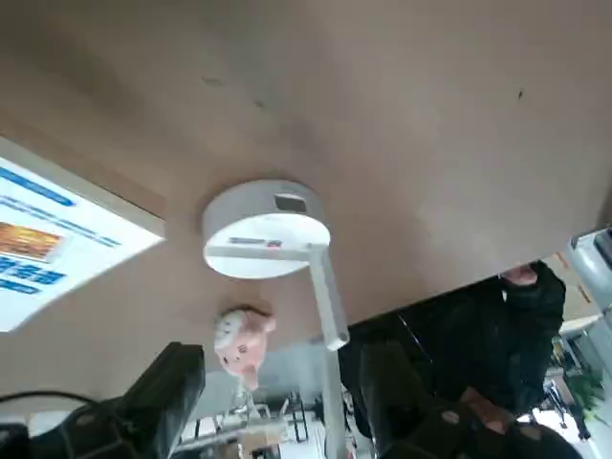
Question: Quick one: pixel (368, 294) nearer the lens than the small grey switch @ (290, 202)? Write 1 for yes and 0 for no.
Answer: 0

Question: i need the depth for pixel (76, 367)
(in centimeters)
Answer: It's 62.5 cm away.

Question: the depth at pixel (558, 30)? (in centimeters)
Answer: The depth is 24.5 cm.

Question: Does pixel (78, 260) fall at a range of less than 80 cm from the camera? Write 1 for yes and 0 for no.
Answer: 1

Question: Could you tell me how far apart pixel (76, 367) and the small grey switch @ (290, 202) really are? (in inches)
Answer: Best guess: 21.9 in.

